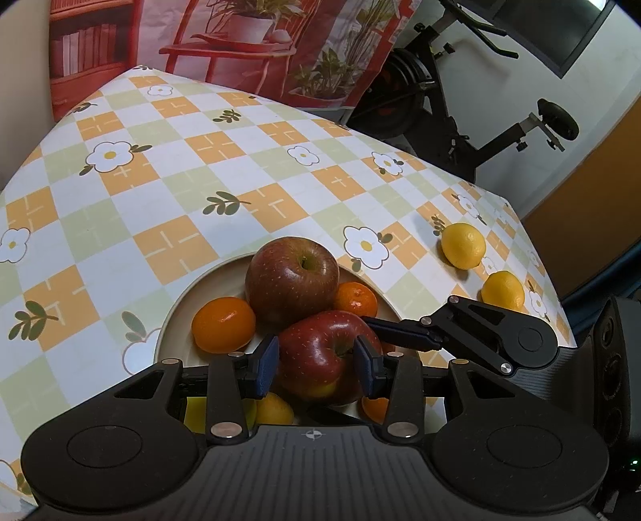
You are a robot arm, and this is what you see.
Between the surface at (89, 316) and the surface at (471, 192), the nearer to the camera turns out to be the surface at (89, 316).
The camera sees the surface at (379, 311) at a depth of 25 cm.
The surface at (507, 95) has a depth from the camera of 103 cm.
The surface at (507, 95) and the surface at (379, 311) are 146 cm apart.
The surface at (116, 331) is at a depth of 17 cm.
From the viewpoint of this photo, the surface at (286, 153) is 35 cm away.
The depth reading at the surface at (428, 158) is 125 cm.
